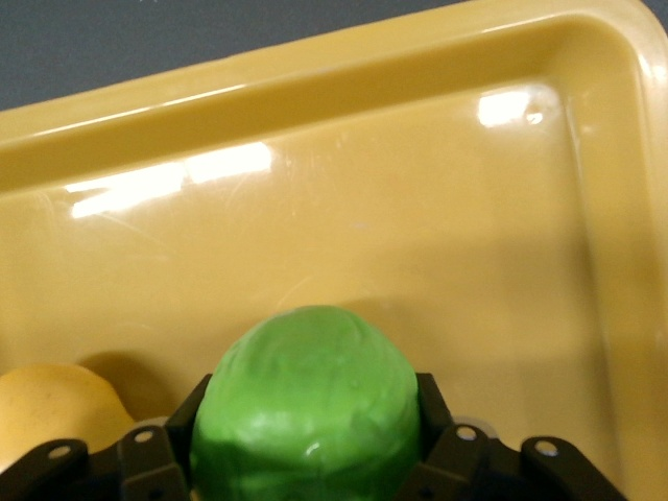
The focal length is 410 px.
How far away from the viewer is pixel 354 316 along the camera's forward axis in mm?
138

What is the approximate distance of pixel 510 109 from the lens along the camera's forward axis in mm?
169

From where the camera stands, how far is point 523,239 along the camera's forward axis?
17.3cm

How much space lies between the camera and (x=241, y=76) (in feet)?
0.497

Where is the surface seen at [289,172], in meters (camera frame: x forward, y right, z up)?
(0.175, -0.020, 0.034)

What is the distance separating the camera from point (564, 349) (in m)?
0.176

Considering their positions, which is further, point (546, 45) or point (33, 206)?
point (33, 206)

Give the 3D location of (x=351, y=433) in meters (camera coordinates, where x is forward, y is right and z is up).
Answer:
(0.105, 0.004, -0.047)

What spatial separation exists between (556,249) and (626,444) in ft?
0.296

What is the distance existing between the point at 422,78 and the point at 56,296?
0.615ft

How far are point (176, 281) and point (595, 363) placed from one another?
189mm

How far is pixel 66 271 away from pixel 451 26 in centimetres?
19.3

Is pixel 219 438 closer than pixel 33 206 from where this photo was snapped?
Yes

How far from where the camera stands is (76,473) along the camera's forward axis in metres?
0.102

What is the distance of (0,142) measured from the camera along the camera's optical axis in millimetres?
157

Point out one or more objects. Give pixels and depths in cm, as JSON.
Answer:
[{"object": "tray floor", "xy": [365, 231], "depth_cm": 17.6}, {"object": "potato", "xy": [52, 412], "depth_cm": 14.3}, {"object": "apple", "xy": [308, 401], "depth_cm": 10.7}]

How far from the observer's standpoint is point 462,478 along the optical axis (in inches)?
3.44

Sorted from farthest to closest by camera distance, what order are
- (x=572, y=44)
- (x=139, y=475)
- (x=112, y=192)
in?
1. (x=112, y=192)
2. (x=572, y=44)
3. (x=139, y=475)
